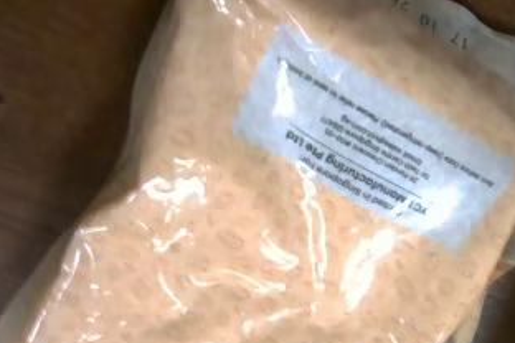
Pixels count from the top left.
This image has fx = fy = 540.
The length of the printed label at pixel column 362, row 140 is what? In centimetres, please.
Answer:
7.7
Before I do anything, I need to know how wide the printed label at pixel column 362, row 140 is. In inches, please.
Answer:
1.3
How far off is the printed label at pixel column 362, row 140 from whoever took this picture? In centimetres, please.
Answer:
14.9
